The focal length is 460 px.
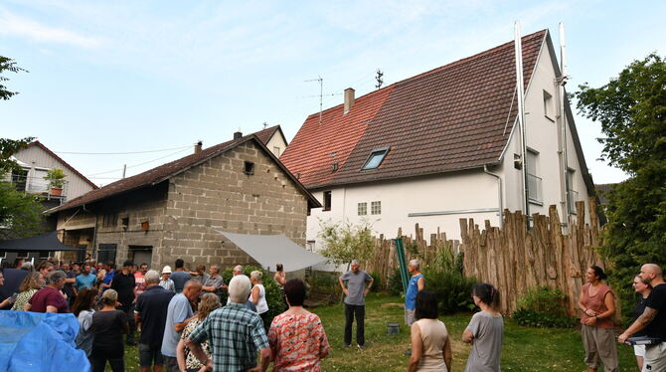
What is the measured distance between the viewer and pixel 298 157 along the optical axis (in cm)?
2666

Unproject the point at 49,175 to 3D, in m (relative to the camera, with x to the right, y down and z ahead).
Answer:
(-20.56, -0.76, 33.03)

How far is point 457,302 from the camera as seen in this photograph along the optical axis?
12.4 metres

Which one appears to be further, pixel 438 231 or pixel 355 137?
pixel 355 137

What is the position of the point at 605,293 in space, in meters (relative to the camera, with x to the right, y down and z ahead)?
(3.81, 1.51, 6.37)

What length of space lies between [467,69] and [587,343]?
1664 centimetres

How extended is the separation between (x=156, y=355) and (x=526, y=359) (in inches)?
240

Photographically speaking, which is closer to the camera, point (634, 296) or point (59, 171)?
point (634, 296)

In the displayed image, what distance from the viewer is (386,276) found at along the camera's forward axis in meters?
17.4

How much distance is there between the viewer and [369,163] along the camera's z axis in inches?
826

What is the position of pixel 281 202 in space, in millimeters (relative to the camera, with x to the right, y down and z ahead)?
(-1911, 612, 17016)

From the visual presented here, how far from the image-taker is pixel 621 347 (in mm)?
8516

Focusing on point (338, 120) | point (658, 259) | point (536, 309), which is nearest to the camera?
point (658, 259)

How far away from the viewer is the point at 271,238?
51.1 ft

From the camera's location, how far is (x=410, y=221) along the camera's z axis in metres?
18.7

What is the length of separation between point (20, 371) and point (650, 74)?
32.9 ft

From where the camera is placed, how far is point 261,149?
16.5m

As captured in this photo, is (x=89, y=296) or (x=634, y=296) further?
(x=634, y=296)

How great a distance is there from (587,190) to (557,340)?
48.0 feet

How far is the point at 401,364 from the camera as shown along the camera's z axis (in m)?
7.80

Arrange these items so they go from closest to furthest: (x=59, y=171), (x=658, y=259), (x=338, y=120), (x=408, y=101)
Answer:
(x=658, y=259) → (x=408, y=101) → (x=338, y=120) → (x=59, y=171)

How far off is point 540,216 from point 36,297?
407 inches

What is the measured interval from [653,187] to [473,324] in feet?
17.2
